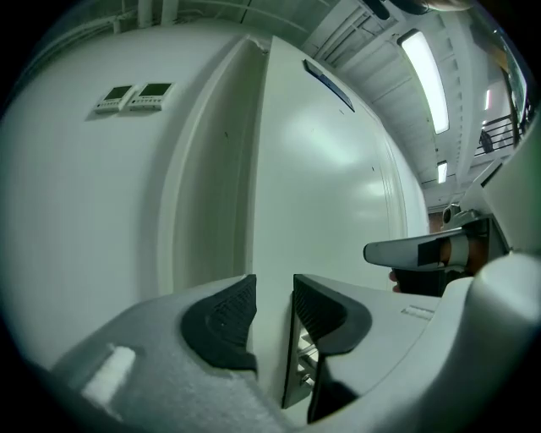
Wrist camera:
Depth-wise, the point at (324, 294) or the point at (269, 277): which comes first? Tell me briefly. The point at (324, 294), I think.
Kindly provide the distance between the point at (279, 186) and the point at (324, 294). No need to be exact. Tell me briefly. About 12 cm.
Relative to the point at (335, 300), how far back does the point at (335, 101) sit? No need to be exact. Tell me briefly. 24 cm.
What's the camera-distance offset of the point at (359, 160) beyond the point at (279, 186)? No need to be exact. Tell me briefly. About 14 cm.
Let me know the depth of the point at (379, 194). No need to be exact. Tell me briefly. Looks like 35 cm.
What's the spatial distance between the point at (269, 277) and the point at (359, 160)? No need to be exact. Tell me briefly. approx 37 cm
